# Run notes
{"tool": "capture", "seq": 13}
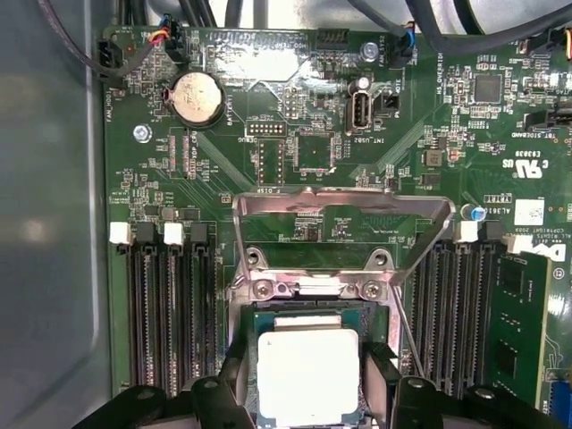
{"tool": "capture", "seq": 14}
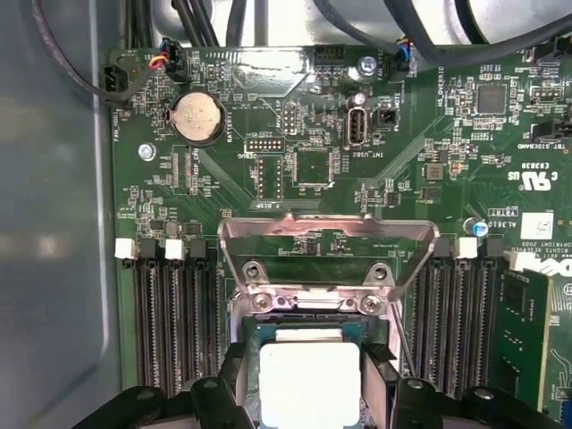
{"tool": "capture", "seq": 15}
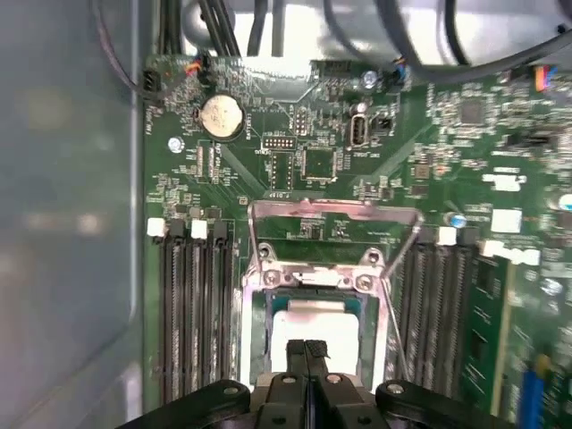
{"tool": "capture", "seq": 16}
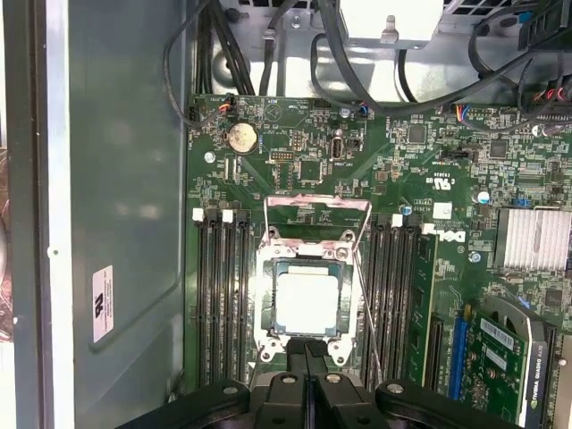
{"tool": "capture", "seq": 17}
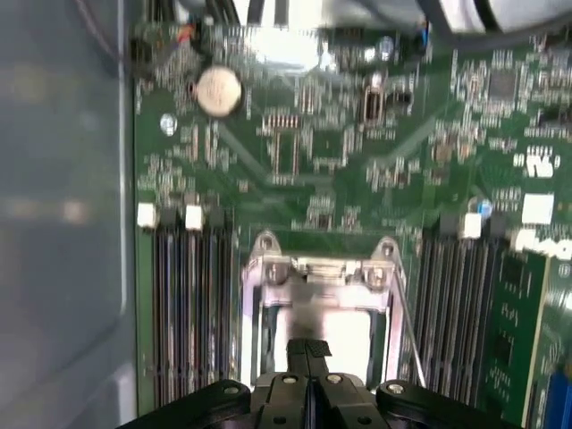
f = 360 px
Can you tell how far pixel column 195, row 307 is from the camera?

Roughly 17.1 centimeters from the viewpoint.

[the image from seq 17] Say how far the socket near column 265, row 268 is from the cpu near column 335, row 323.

Straight line: 4.1 centimeters.

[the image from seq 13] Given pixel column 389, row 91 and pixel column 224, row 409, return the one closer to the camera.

Going with pixel column 224, row 409.

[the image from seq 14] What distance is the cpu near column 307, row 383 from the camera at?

About 15.1 centimeters from the camera.

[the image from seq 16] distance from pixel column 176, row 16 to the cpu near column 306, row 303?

Roughly 21.2 centimeters.

